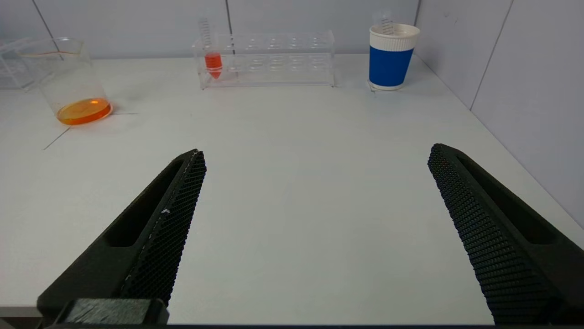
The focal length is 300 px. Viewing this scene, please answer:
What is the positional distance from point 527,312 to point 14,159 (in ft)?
1.69

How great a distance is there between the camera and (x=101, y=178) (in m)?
0.34

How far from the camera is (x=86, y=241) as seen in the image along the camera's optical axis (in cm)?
27.1

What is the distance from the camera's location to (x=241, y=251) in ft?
0.85

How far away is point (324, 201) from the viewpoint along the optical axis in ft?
1.00

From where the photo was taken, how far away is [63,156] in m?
0.38

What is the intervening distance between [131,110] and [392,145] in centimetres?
40.2

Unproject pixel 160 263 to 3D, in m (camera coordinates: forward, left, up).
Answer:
(0.083, 0.037, -0.027)

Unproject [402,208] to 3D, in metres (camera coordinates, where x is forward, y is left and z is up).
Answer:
(0.295, -0.107, -0.039)

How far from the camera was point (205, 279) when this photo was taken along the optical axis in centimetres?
23.8

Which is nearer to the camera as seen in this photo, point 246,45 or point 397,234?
point 397,234

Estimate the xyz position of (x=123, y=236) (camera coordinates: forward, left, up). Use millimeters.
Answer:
(84, 48, -19)

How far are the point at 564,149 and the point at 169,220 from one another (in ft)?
1.20

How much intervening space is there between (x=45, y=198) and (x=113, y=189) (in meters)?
0.07

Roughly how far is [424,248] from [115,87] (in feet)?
1.90

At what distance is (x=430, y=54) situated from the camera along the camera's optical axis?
1.884 ft

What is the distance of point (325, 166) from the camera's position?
349mm

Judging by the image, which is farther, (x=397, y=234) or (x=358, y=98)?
(x=358, y=98)

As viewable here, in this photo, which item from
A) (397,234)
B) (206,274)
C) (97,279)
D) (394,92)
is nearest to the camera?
(97,279)

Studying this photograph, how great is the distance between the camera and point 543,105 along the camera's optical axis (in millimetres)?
311

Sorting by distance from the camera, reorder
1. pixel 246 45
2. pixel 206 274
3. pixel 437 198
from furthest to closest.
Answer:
pixel 246 45 > pixel 437 198 > pixel 206 274

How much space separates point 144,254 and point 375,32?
0.47m

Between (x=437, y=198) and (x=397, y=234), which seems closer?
(x=397, y=234)
